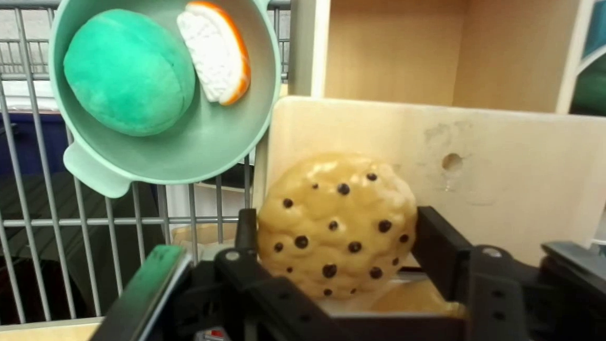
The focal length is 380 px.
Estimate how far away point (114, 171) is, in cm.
21.1
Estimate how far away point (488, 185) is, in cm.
16.2
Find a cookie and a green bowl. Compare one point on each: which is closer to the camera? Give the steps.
Cookie: pixel (339, 210), depth ≈ 15.2 cm
Green bowl: pixel (184, 155), depth ≈ 24.1 cm
Comparison: 15.2 < 24.1
Closer to the camera: cookie
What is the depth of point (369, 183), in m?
0.15
